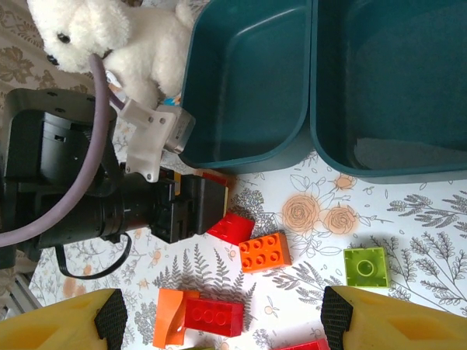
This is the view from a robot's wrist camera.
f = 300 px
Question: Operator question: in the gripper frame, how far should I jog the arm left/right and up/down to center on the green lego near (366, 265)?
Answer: 12.0 centimeters right, 9.3 centimeters down

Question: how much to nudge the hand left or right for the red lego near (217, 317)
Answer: 0.4 centimeters left

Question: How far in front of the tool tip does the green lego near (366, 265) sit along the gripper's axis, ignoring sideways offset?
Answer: 12.7 centimeters

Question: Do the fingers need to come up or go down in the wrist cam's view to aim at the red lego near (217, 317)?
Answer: down

